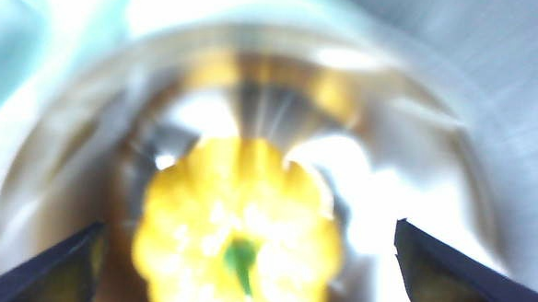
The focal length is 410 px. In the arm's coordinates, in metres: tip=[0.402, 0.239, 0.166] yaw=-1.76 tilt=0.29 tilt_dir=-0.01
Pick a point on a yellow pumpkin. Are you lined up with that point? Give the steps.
Yellow pumpkin: pixel (239, 237)
Spot straight below the gripper: (256, 211)
Error right in the image ≈ -0.006 m
Error up in the image ≈ -0.009 m
Image right, in the arm's axes = (cos(yaw), sin(yaw)) = (cos(-1.76), sin(-1.76)) = (-0.188, -0.982)
Image up, in the arm's axes = (-sin(yaw), cos(yaw)) = (0.982, -0.188)
Move = error right × image right + error up × image up = -0.006 × (-0.188, -0.982) + (-0.009) × (0.982, -0.188) = (-0.008, 0.008) m
New position = tip + move = (0.402, 0.239) + (-0.008, 0.008) = (0.394, 0.247) m
Length of the move = √((-0.008)² + 0.008²) = 0.011 m
Lined up (within 0.02 m)? 0.011 < 0.02, so yes
